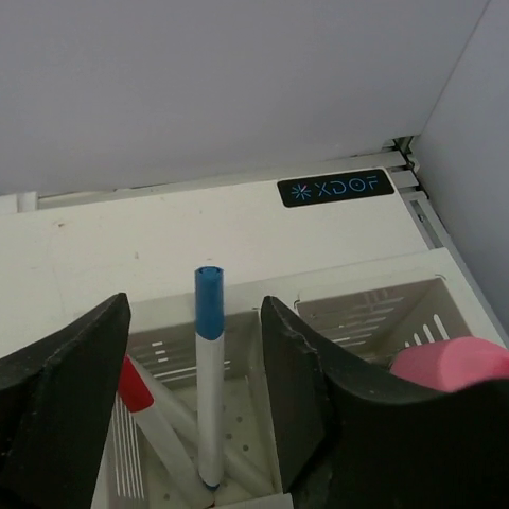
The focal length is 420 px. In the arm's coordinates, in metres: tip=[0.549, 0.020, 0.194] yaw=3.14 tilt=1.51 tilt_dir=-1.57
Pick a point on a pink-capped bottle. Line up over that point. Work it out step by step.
Pink-capped bottle: at (454, 361)
Going straight down, the gripper lands at: (210, 427)
Gap right in the image ≈ 0.098 m
Gap up in the image ≈ -0.013 m (measured parallel to the ground, though from here the point appears above the landing spot)
Image right, in the arm's axes = (cos(yaw), sin(yaw)) = (cos(3.14), sin(3.14)) = (-1.000, 0.002)
Image up, in the arm's axes = (-sin(yaw), cos(yaw)) = (-0.002, -1.000)
Move = gap right × image right + gap up × image up = 0.098 × (-1.000, 0.002) + (-0.013) × (-0.002, -1.000) = (-0.098, 0.013) m
Goal = tip + move = (0.549, 0.020) + (-0.098, 0.013) = (0.451, 0.033) m
Length of the move = √((-0.098)² + 0.013²) = 0.099 m
Already lined up (within 0.02 m)? 0.099 ≥ 0.02, so no
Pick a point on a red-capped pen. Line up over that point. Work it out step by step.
Red-capped pen: at (136, 395)
Going straight down, the gripper lands at: (210, 427)
Gap right in the image ≈ -0.029 m
Gap up in the image ≈ -0.015 m (measured parallel to the ground, though from here the point appears above the landing spot)
Image right, in the arm's axes = (cos(yaw), sin(yaw)) = (cos(3.14), sin(3.14)) = (-1.000, 0.002)
Image up, in the arm's axes = (-sin(yaw), cos(yaw)) = (-0.002, -1.000)
Move = gap right × image right + gap up × image up = -0.029 × (-1.000, 0.002) + (-0.015) × (-0.002, -1.000) = (0.029, 0.015) m
Goal = tip + move = (0.549, 0.020) + (0.029, 0.015) = (0.578, 0.035) m
Length of the move = √(0.029² + 0.015²) = 0.033 m
Already lined up (within 0.02 m)? 0.033 ≥ 0.02, so no
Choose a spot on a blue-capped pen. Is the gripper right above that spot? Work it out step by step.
Blue-capped pen: at (209, 403)
Going straight down, the gripper lands at: (210, 427)
Gap right in the image ≈ 0.003 m
Gap up in the image ≈ -0.017 m (measured parallel to the ground, though from here the point appears above the landing spot)
Image right, in the arm's axes = (cos(yaw), sin(yaw)) = (cos(3.14), sin(3.14)) = (-1.000, 0.002)
Image up, in the arm's axes = (-sin(yaw), cos(yaw)) = (-0.002, -1.000)
Move = gap right × image right + gap up × image up = 0.003 × (-1.000, 0.002) + (-0.017) × (-0.002, -1.000) = (-0.003, 0.017) m
Goal = tip + move = (0.549, 0.020) + (-0.003, 0.017) = (0.546, 0.037) m
Length of the move = √((-0.003)² + 0.017²) = 0.017 m
Lined up (within 0.02 m)? 0.017 < 0.02, so yes
